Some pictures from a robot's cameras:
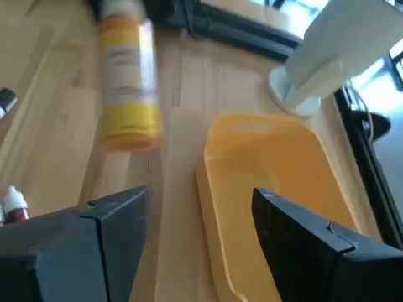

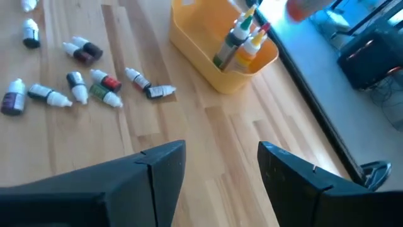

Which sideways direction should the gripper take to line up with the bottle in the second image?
left
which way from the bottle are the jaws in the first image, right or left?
right
